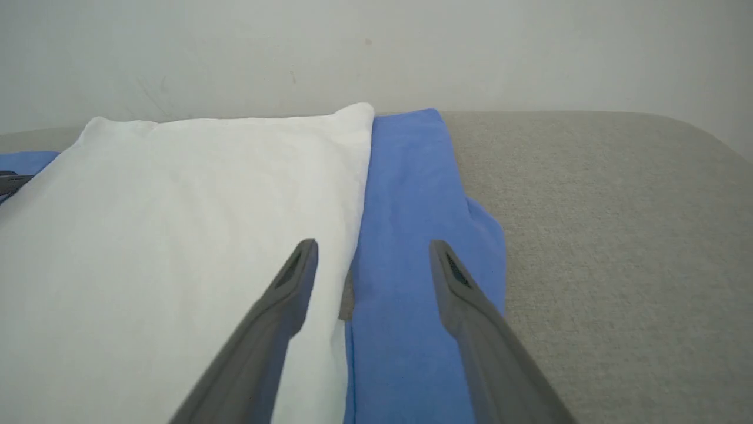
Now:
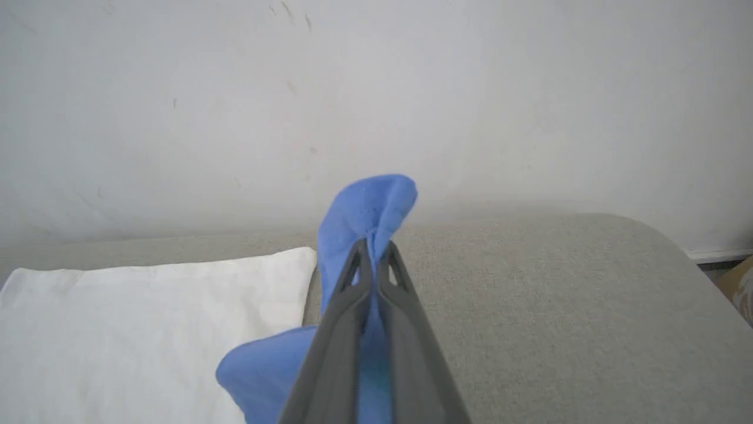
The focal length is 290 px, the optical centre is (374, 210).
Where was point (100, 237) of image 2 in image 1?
hidden
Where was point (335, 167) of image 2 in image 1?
[386, 61]
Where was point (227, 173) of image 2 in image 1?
[287, 62]
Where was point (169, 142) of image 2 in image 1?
[240, 23]
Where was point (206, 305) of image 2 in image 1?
[279, 136]
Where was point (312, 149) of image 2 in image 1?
[368, 38]
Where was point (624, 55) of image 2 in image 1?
out of view
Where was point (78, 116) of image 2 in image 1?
out of view
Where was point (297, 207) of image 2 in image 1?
[345, 107]
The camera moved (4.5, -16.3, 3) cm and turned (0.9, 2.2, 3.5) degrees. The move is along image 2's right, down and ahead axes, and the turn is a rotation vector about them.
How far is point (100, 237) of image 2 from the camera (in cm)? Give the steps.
Match in image 1: hidden, so can't triangulate
Estimated depth ≈ 51.3 cm
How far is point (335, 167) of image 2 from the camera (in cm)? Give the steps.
Match in image 1: (386, 61)
Lens distortion: small
With the camera's turn undone = (386, 61) rotated by (-0.9, -2.2, -3.5) degrees = (366, 67)
Parallax in y = 67 − 167 = -100 px
Pixels from centre = 67 − 210 = -143 px
Depth = (focal length × move down − pixels from centre × move ahead) ÷ parallax = (290 × (-16.3) − (-143) × 3) ÷ (-100) = (-4727 − (-429)) ÷ (-100) = -4298 ÷ (-100) = 43.0 cm
